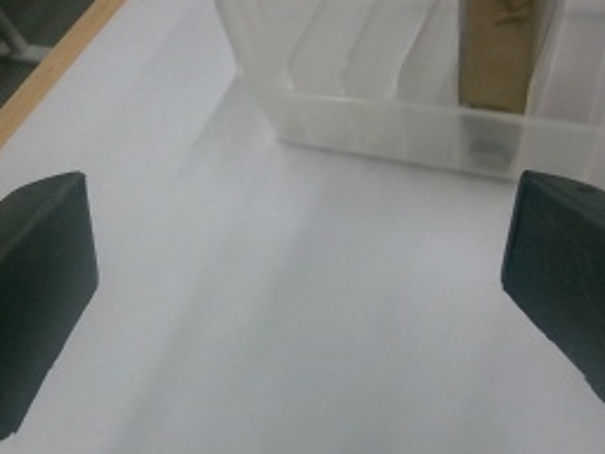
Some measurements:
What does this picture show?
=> A robot gripper's two dark fingers are open over a white surface, with a translucent plastic container holding a brown item just beyond them.
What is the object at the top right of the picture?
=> A translucent plastic container
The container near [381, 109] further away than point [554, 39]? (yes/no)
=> No.
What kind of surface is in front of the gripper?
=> It is a plain white tabletop with a wood-coloured edge.
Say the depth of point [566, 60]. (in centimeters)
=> About 28.4 centimeters.
